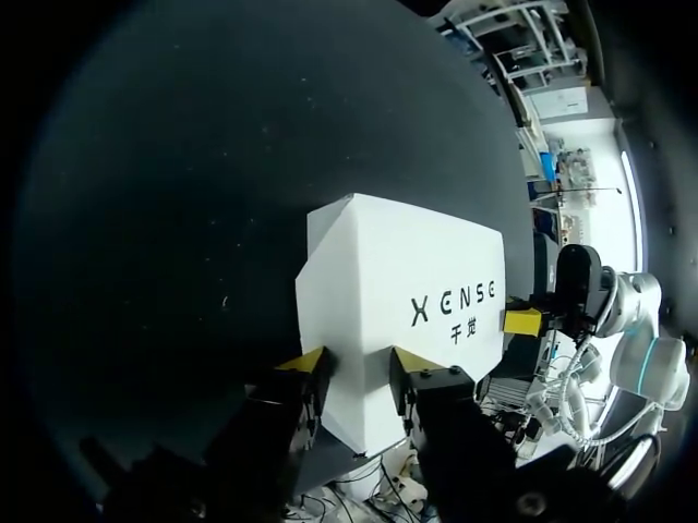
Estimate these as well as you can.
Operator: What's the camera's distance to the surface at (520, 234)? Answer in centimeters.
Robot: Approximately 41.9 centimeters
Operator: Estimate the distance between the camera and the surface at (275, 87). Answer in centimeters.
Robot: Approximately 10.7 centimeters
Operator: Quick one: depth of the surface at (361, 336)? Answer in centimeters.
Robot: Approximately 10.5 centimeters
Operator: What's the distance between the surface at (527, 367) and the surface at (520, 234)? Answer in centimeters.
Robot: Approximately 90.4 centimeters
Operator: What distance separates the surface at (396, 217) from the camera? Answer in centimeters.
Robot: Approximately 11.8 centimeters
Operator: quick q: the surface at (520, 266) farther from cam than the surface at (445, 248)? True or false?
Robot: True
